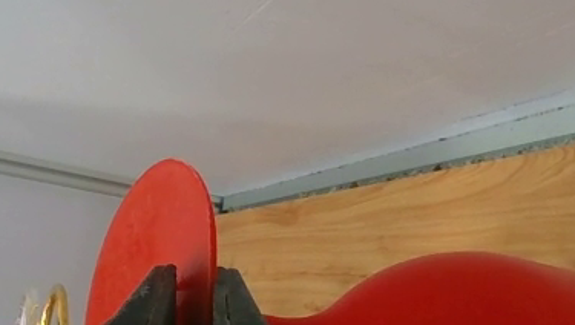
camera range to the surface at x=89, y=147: 85 cm
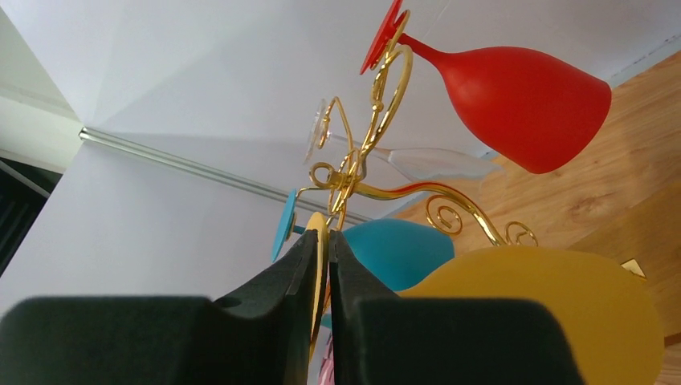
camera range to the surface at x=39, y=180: 228 cm
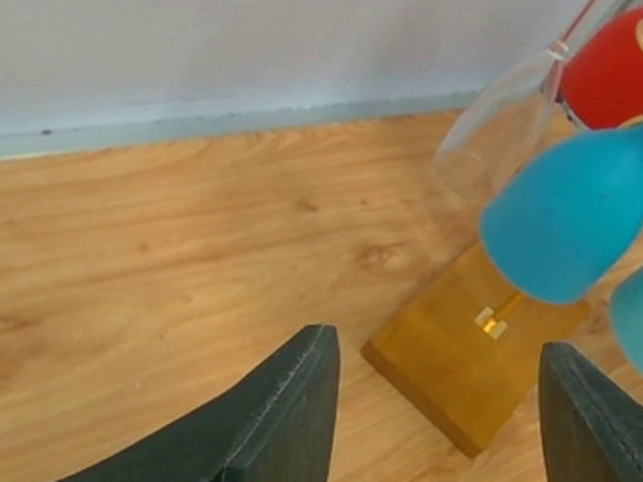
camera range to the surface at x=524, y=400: 66 cm
